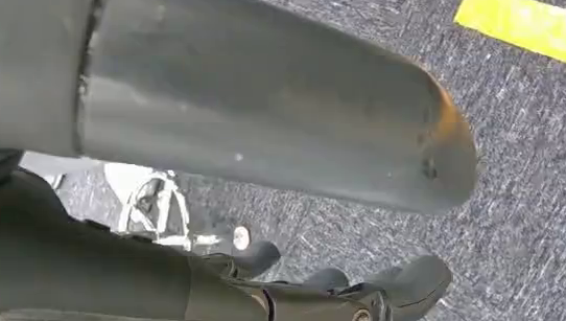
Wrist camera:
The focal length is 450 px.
| the spot at [349, 23] camera range (mm) | 797 |
| the spot at [529, 210] depth (from camera) (mm) | 554 |
| the spot at [163, 232] observed depth (mm) | 1124 |
